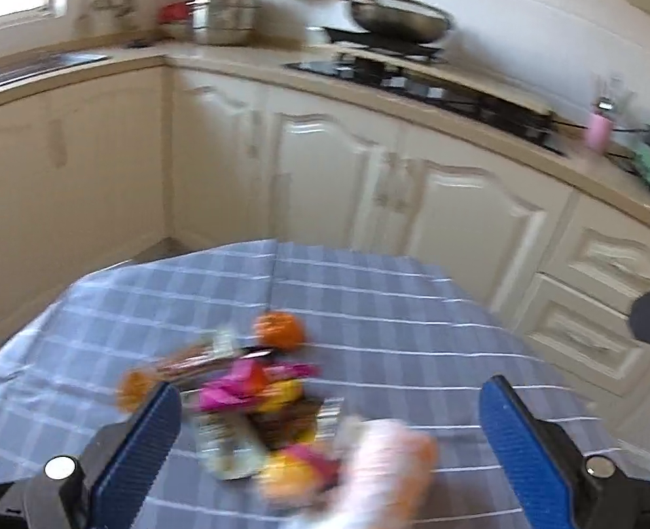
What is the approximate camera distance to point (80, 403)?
24.8 centimetres

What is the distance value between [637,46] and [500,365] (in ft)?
4.16

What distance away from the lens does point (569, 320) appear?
860 mm

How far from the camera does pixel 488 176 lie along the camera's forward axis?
32.38 inches

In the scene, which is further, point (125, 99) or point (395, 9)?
point (125, 99)

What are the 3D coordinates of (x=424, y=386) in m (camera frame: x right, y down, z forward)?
(0.083, 0.101, 0.318)

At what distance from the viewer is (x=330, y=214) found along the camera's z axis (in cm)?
109.1

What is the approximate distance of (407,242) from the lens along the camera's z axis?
1.01 meters

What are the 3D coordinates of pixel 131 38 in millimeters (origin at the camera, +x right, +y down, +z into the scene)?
(-852, -1000, 1431)

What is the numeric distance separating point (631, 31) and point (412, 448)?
1414 mm

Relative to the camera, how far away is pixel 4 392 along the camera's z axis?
0.762 feet

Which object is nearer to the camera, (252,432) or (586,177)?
(252,432)

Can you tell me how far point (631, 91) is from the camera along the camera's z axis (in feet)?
3.08

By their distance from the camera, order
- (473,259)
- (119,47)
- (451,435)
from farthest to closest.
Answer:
1. (119,47)
2. (473,259)
3. (451,435)

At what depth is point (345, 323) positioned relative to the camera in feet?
1.20

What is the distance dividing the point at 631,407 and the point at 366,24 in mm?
1322

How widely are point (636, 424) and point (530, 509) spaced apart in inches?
48.75

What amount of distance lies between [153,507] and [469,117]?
0.93 meters

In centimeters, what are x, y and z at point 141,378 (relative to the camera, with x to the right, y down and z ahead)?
(-13.5, 8.3, 26.6)

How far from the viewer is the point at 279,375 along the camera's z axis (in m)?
0.26

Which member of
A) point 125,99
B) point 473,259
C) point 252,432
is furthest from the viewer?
point 125,99

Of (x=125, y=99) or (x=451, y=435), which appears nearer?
(x=451, y=435)

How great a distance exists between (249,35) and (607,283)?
152.2 centimetres
